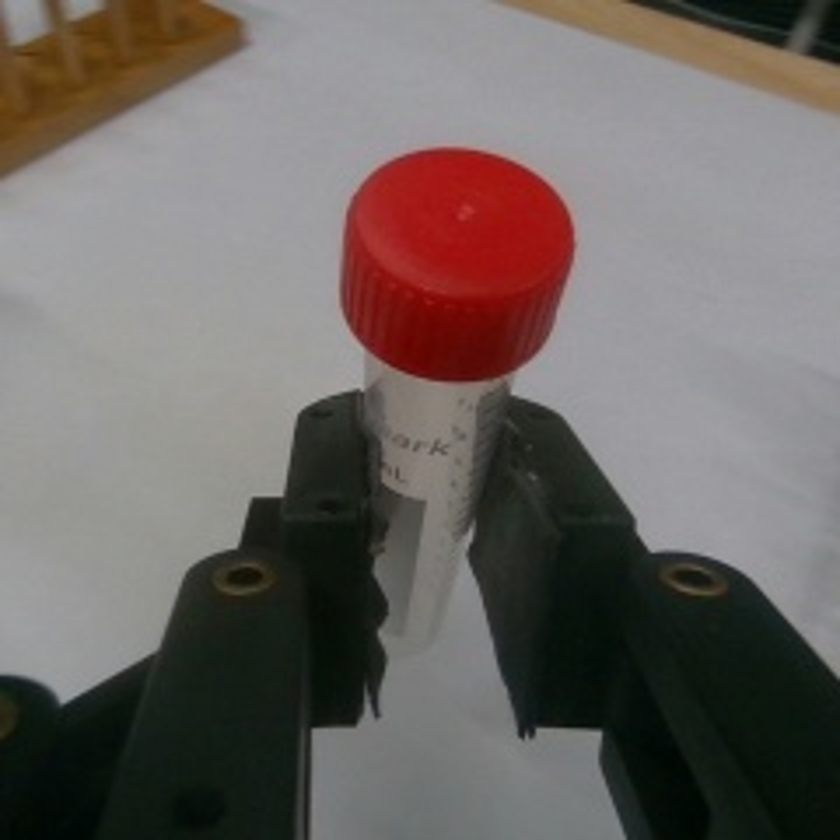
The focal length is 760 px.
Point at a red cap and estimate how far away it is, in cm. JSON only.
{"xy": [460, 243], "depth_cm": 6.6}
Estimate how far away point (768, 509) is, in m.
0.241
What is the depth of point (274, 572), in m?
0.072
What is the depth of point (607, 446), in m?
0.255
